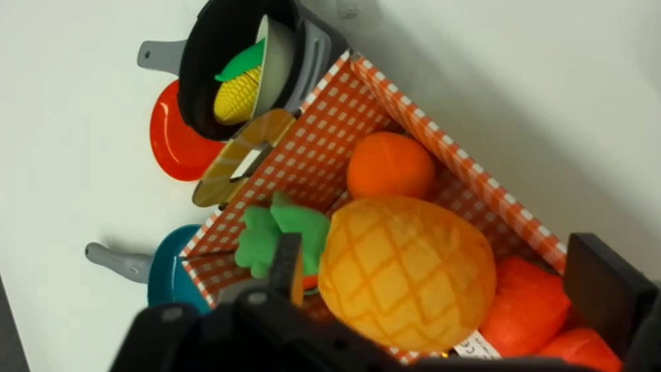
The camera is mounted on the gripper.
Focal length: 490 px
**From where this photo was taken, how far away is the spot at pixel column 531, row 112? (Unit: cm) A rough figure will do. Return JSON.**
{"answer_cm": 33}

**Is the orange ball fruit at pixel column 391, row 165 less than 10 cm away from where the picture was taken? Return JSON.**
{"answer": false}

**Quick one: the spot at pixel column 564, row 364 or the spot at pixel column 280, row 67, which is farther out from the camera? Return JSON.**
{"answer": "spot at pixel column 280, row 67"}

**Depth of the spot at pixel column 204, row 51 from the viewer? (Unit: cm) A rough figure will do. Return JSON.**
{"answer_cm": 37}

